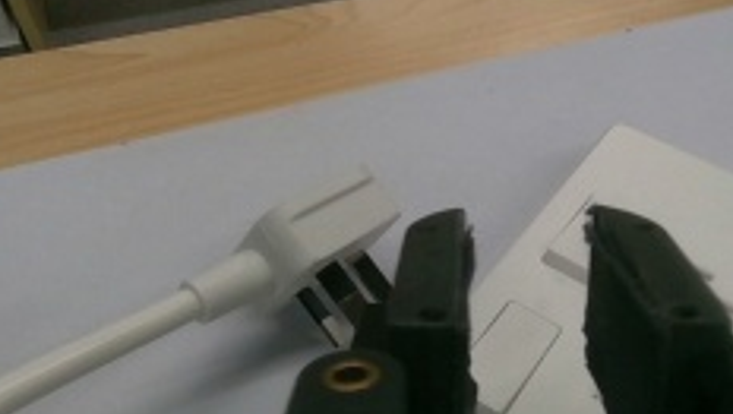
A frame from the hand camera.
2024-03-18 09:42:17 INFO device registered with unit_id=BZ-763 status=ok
> The spot at (601, 67) from the white plug at pixel (317, 229), distance?
About 158mm
> Say the depth of the white plug at pixel (317, 229).
About 159mm
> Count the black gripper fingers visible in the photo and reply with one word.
Two
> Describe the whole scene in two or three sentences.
A white power plug with a thick white cable lies on a pale grey surface, next to a white panel with rectangular switch-like parts. Two black gripper fingers reach in from the bottom of the view. A strip of light wood runs along the far edge of the surface.
> Q: distance between the spot at (330, 333) and the spot at (165, 58)?
About 181mm
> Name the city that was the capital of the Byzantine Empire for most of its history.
Constantinople was the capital of the Byzantine Empire for most of its history.
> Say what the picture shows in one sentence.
The picture shows a black gripper above a pale surface with a white plug and cable on one side and a white switch-like panel on the other.
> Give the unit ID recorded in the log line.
BZ-763
